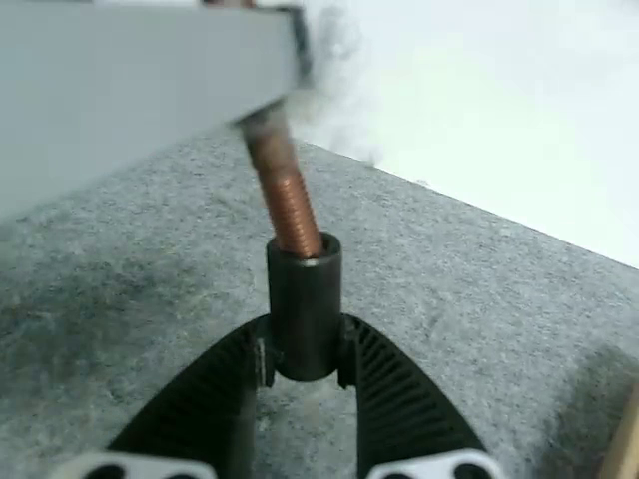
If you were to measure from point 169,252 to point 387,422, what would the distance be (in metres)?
0.26

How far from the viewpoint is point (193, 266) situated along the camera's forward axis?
0.998 feet

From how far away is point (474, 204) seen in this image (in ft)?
1.47

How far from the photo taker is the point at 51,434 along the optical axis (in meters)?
0.20

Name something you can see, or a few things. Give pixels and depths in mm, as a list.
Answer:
- black sleeve (305, 310): 113 mm

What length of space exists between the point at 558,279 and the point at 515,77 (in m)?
0.17

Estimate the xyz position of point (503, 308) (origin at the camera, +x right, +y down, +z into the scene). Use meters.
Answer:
(0.122, 0.049, 0.319)

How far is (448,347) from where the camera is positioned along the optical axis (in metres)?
0.28

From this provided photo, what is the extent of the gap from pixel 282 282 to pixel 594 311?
0.30m

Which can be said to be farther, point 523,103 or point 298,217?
point 523,103

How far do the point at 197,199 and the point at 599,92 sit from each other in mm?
335

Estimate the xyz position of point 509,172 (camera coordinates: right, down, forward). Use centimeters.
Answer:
(16.5, -6.2, 41.7)

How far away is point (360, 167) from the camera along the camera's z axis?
481 millimetres

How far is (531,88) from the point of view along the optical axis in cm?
37.9

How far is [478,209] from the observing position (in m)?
0.44

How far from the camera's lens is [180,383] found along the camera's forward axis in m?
0.09

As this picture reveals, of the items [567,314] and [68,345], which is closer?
[68,345]

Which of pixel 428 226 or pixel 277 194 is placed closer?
pixel 277 194
